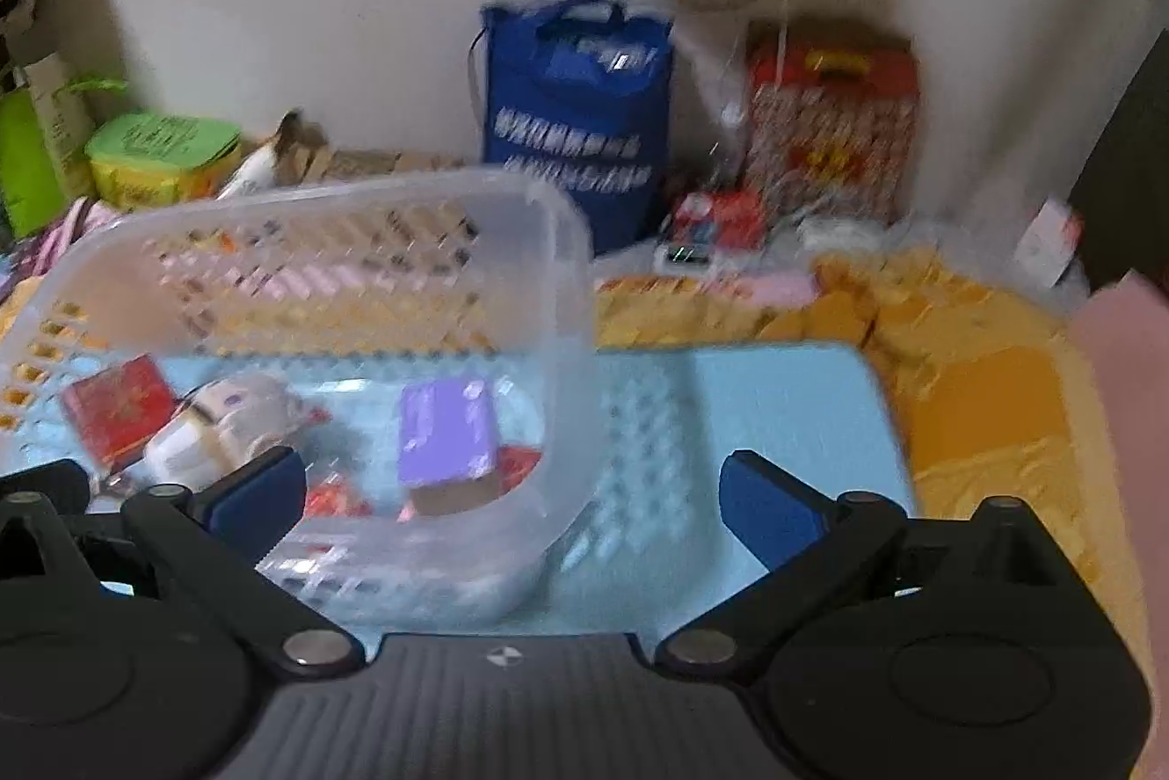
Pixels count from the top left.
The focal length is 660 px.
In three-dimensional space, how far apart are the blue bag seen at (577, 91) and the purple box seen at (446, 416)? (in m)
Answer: 0.608 m
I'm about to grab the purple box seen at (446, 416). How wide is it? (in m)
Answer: 0.039 m
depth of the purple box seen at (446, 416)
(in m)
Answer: 0.267 m
